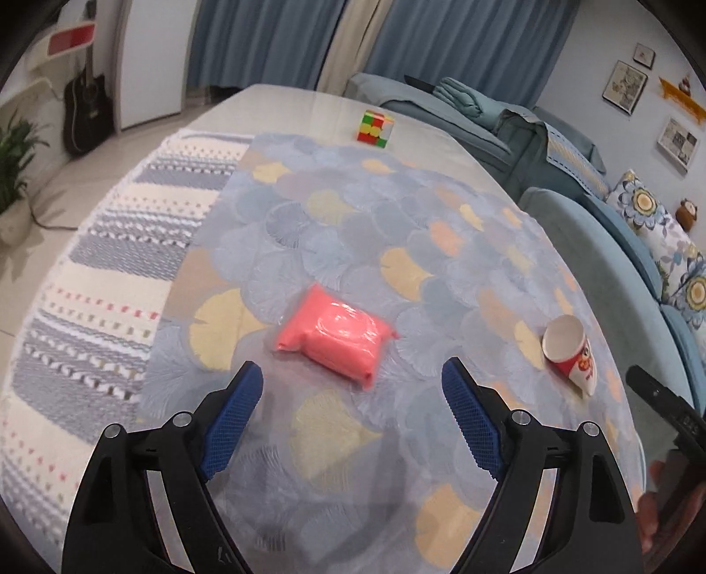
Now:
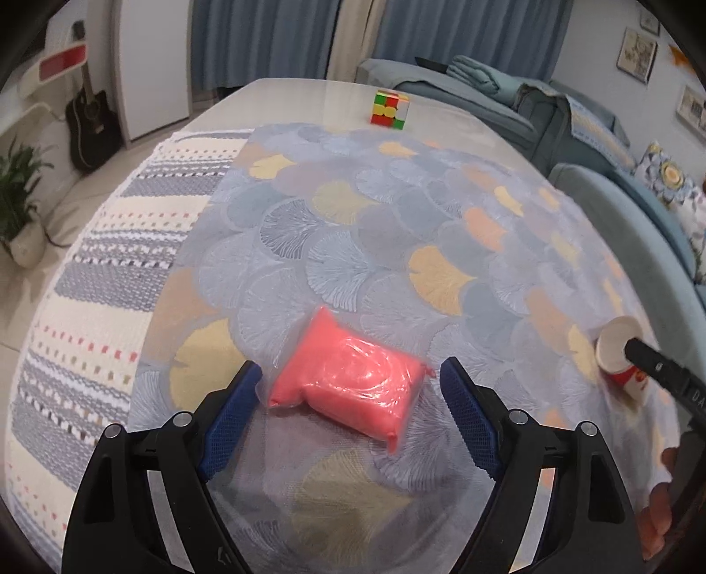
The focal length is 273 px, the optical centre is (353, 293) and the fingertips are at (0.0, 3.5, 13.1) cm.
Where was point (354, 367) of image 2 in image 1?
[341, 324]
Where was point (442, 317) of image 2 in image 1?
[405, 301]
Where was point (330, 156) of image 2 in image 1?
[321, 168]
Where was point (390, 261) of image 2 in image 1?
[366, 257]
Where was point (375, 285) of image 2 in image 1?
[354, 273]
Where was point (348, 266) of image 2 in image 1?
[335, 257]
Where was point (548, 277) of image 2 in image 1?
[498, 281]
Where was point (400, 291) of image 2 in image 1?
[373, 279]
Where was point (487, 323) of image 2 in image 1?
[442, 310]
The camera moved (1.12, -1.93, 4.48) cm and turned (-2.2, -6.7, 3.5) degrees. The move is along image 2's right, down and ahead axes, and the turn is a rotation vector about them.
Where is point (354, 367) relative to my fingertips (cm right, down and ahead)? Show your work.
In image 1: (341, 324)
Lens distortion: small
Corrected for the turn = (341, 324) rotated by (2.2, 6.7, -3.5) degrees = (375, 313)
Shift in y = 313 - 367 = -54 px
Pixels from centre = 313 - 293 = 20 px
Depth = (focal length · move down - pixels from centre · move ahead) / shift = (273 · (-1.93) - 20 · 4.48) / (-54) = (-526.89 - 89.6) / (-54) = -616.49 / (-54) = 11.4 cm
Right of the camera = (x - centre x) · depth / focal length = (354 - 353) · 11.4 / 273 = 0.0 cm
Down from the camera = (y - centre y) · depth / focal length = (367 - 293) · 11.4 / 273 = 3.1 cm
Offset = (right, down, depth) - fingertips = (0.0, 3.1, 11.4) - (0.0, 3.5, 13.1) = (0.0, -0.4, -1.7) cm
Is that point where the fingertips would close? yes
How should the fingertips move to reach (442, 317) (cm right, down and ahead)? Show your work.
In image 1: (405, 301)
Lens distortion: small
Corrected for the turn = (405, 301) rotated by (2.2, 6.7, -3.5) degrees = (439, 286)
Shift in y = 286 - 317 = -31 px
Pixels from centre = 286 - 293 = -7 px
Depth = (focal length · move down - pixels from centre · move ahead) / shift = (273 · (-1.93) - (-7) · 4.48) / (-31) = (-526.89 - (-31.36)) / (-31) = -495.53 / (-31) = 16.0 cm
Right of the camera ≈ 5.4 cm
Down from the camera ≈ 1.5 cm
Offset = (right, down, depth) - fingertips = (5.4, 1.5, 16.0) - (0.0, 3.5, 13.1) = (5.4, -2.0, 2.9) cm
Is that point where the fingertips would close? no
